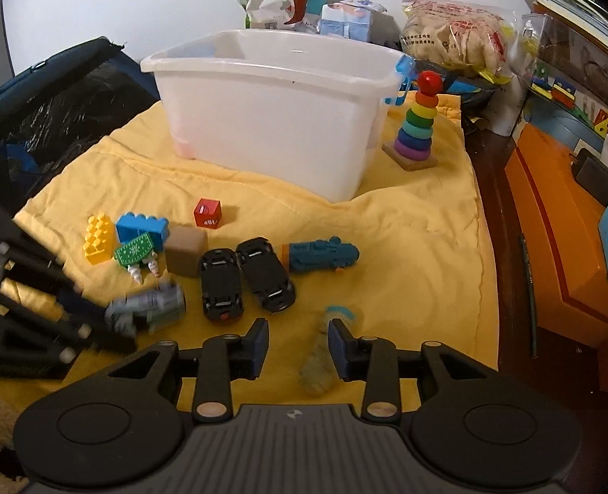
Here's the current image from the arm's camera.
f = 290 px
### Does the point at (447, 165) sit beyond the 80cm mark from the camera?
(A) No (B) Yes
A

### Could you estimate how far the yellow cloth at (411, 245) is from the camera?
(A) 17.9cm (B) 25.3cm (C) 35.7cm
B

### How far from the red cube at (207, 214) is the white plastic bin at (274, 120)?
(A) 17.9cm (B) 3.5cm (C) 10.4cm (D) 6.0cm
C

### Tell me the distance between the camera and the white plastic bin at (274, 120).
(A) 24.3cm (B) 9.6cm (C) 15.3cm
A

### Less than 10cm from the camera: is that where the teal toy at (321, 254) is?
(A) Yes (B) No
B

